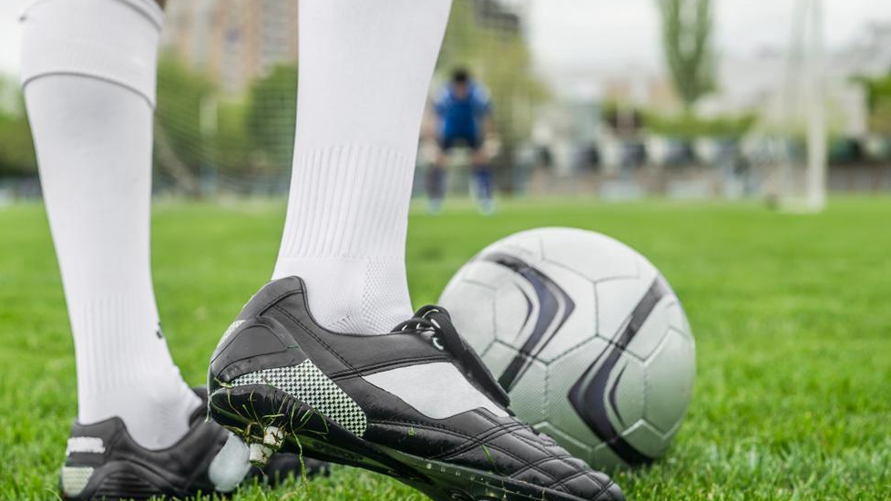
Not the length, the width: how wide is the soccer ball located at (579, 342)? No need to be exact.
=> about 22cm
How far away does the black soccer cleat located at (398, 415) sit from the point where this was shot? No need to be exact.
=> about 91cm
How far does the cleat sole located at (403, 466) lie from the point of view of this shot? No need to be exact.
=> about 92cm
